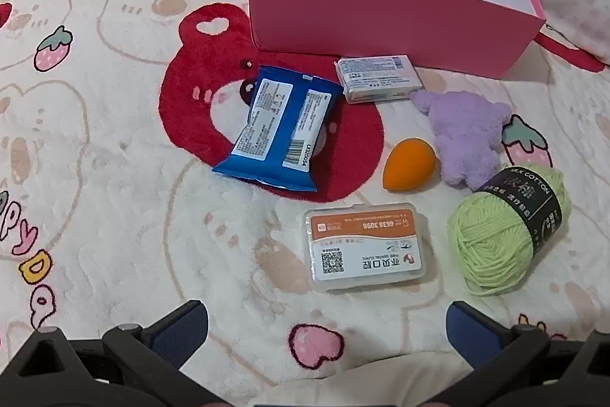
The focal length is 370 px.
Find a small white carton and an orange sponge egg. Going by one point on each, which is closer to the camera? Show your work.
Small white carton: pixel (379, 78), depth: about 34.1 cm
Orange sponge egg: pixel (408, 165), depth: about 30.5 cm
Comparison: 30.5 < 34.1
Answer: orange sponge egg
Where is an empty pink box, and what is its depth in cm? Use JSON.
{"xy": [369, 14], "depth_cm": 30.6}
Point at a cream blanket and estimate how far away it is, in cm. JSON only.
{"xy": [70, 209], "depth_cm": 28.1}
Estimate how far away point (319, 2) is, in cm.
29.3
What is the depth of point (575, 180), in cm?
34.6
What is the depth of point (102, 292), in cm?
25.8
